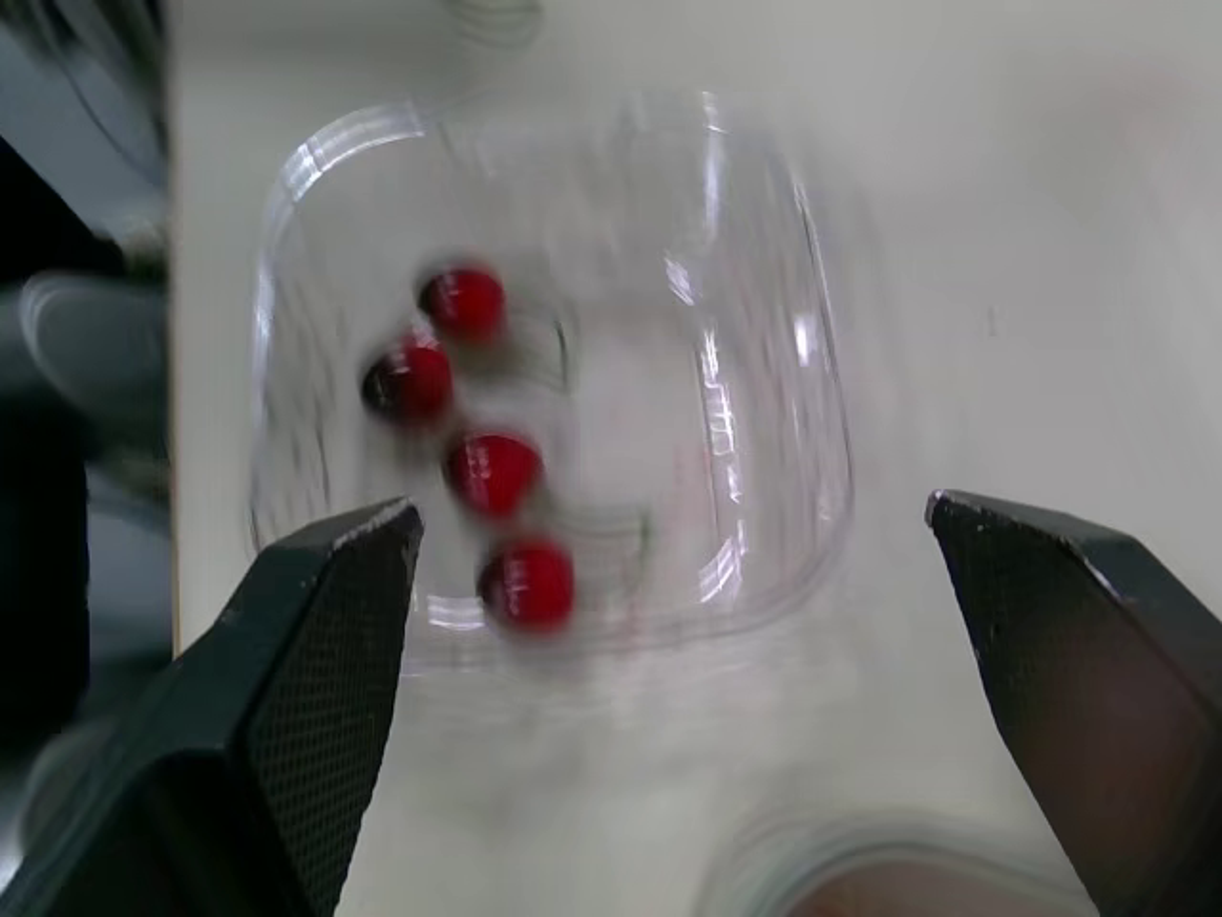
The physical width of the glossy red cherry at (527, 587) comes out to 29 millimeters.
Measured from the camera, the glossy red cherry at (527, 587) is 220 millimeters away.
